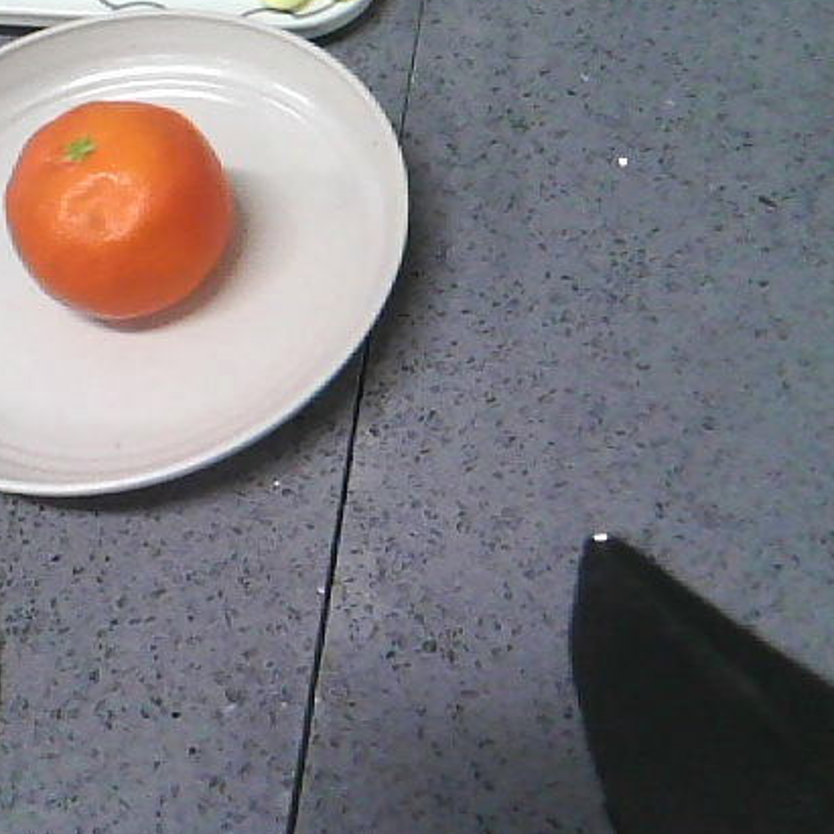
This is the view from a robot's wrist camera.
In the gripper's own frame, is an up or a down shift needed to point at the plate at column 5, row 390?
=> down
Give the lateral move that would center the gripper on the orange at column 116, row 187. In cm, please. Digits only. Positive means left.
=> 4.8
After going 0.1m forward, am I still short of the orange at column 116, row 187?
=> yes
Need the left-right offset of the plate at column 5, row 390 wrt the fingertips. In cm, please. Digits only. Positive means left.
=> 9.0
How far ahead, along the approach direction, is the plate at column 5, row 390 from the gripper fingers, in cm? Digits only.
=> 20.1
